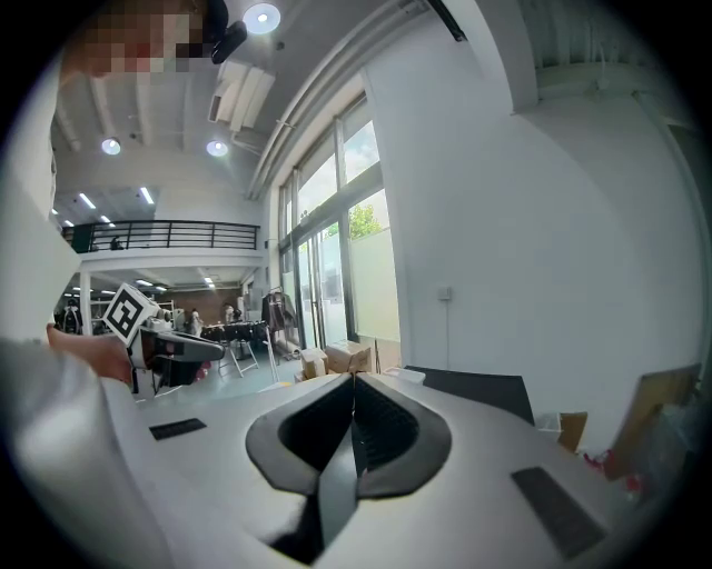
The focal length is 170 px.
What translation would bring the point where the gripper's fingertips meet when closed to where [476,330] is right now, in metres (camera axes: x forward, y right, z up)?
(0.798, 0.766, -0.229)

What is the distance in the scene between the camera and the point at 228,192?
4.198m

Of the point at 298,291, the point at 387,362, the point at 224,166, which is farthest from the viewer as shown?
the point at 224,166

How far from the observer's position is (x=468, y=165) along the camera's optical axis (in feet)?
2.820

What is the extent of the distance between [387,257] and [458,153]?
115.4 cm

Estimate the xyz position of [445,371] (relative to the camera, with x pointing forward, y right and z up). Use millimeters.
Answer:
(755, 464, -446)

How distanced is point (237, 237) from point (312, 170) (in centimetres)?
313.4

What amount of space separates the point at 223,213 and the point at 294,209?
2696 mm

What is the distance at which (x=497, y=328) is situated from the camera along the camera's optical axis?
0.809 meters

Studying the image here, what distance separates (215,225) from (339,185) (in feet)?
14.067

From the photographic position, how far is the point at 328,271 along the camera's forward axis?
104.84 inches

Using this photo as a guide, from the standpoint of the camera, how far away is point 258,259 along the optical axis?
4744mm

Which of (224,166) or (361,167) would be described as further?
(224,166)

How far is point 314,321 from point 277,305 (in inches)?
36.05

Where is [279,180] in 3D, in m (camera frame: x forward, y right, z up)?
(4.100, -2.184, 3.025)

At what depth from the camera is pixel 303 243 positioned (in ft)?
10.979

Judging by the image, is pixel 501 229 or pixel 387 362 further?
pixel 387 362

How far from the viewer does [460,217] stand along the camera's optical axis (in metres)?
0.957

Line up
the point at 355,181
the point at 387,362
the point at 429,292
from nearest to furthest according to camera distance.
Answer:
the point at 429,292 < the point at 387,362 < the point at 355,181

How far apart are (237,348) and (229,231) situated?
341.3 cm

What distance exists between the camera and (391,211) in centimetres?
135.0

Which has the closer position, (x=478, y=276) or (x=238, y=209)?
(x=478, y=276)

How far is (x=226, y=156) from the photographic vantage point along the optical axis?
348.9cm

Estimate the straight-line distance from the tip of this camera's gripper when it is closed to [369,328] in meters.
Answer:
1.962

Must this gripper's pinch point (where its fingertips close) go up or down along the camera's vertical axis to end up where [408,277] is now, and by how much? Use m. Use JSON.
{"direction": "up", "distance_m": 0.120}

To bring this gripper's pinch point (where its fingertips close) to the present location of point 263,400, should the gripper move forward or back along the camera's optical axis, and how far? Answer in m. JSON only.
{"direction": "back", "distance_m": 0.035}

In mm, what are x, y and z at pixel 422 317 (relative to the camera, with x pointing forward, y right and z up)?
(1189, 492, -234)
